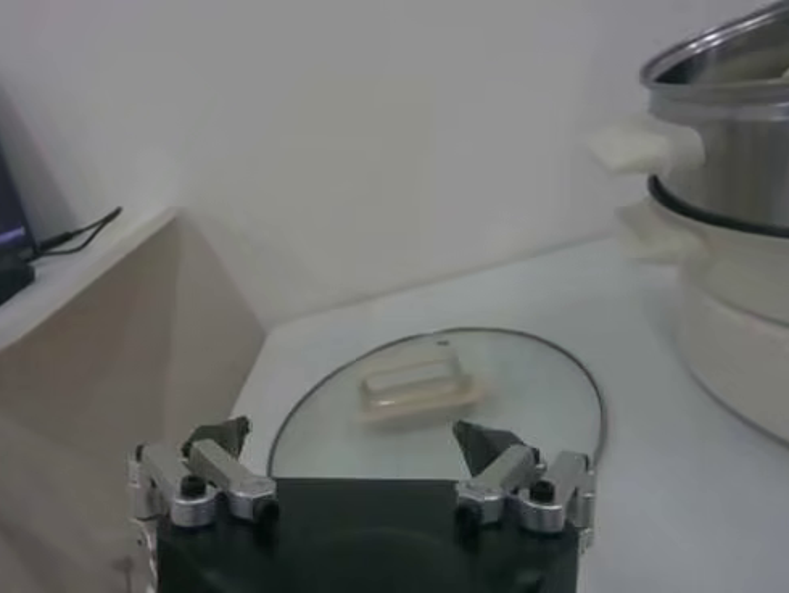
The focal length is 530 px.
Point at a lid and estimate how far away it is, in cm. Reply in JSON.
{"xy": [453, 385], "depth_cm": 42.3}
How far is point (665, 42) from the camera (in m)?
0.53
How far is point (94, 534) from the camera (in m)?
1.01
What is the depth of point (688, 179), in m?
0.30
